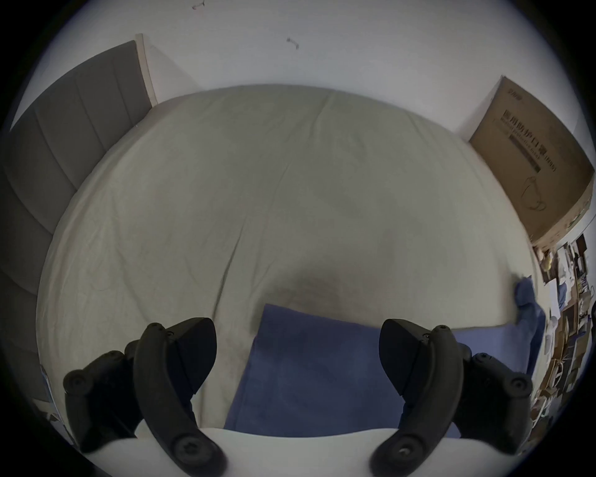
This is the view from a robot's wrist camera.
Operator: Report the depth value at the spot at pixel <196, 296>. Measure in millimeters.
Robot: Approximately 129 millimeters.
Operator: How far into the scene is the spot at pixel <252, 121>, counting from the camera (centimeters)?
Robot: Depth: 28.0 centimeters.
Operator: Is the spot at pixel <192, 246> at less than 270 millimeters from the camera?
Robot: Yep.
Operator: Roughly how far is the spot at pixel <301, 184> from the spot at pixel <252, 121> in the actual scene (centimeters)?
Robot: Roughly 20.0 centimeters in a straight line.
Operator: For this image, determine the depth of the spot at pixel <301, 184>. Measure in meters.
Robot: Somewhere near 0.199 meters.
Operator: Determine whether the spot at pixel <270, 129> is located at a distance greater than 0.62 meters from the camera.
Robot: Nope.
